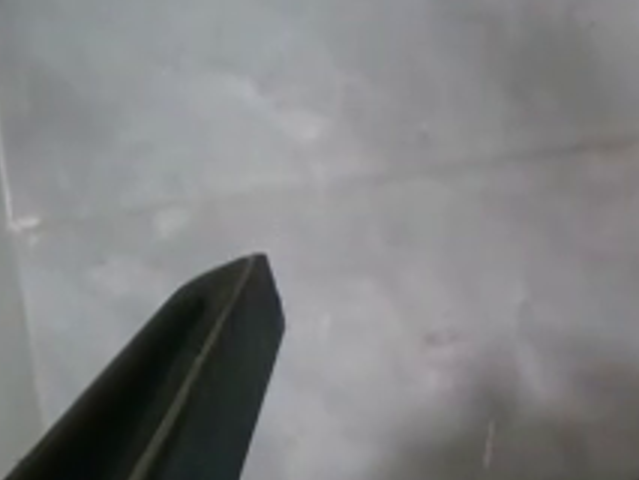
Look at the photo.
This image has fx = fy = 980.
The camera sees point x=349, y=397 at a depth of 73.0 cm.
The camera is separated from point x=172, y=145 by 77.5 cm.
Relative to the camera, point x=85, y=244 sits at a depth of 77.3 cm.
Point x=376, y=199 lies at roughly 75.0 cm from the camera.
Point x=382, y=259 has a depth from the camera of 74.2 cm.
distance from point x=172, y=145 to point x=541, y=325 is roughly 30.2 cm
